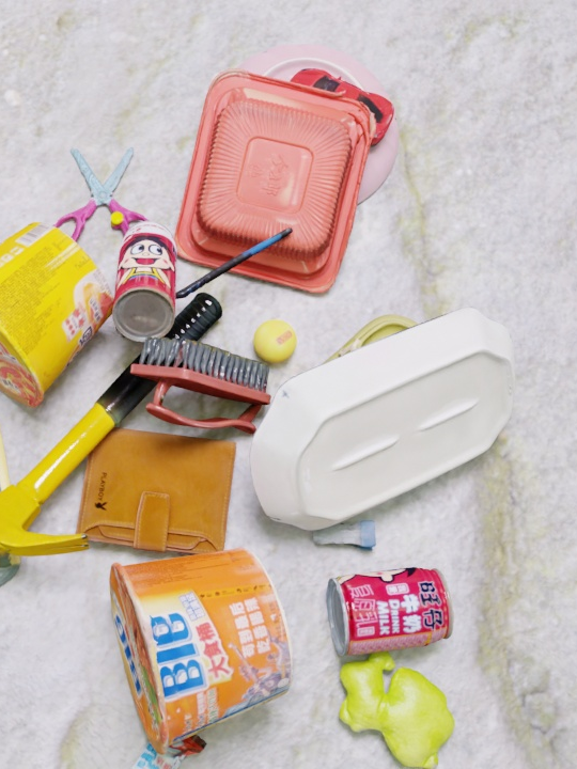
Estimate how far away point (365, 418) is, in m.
0.813
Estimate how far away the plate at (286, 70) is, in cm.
97.4
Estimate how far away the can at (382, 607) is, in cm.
82.9
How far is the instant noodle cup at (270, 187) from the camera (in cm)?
90.3
